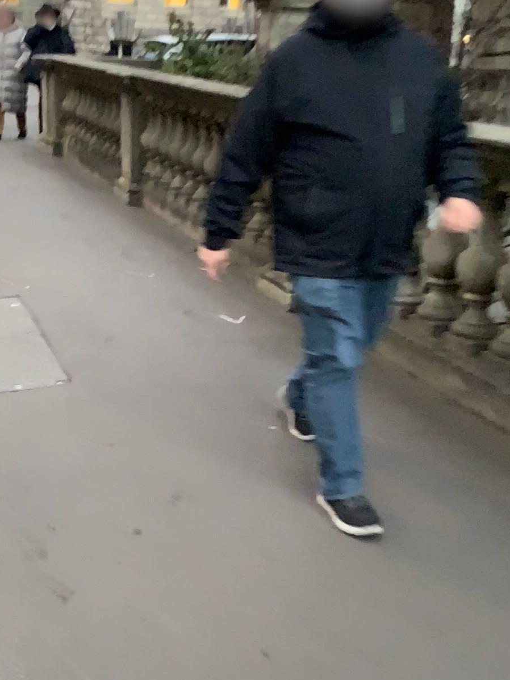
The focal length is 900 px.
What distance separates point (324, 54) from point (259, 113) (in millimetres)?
247

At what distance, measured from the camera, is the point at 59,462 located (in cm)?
299

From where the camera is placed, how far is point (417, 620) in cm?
227

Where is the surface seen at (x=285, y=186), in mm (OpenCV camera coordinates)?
(90, -453, 2656)

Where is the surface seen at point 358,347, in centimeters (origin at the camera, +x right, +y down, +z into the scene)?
(32, 2, 285)

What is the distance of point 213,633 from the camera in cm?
219

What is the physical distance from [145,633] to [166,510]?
59 centimetres

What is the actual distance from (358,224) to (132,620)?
126 cm

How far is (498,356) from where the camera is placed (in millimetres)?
3477

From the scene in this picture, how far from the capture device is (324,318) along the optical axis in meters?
2.71

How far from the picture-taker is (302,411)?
292 cm

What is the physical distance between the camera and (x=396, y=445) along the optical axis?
3.26 meters

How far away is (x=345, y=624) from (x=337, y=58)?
155 centimetres

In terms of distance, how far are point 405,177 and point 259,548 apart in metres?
1.14

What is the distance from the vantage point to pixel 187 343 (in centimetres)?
418

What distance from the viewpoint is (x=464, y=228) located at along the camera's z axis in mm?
3652

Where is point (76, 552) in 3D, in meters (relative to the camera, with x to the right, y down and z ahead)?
(-0.50, 0.59, 2.49)
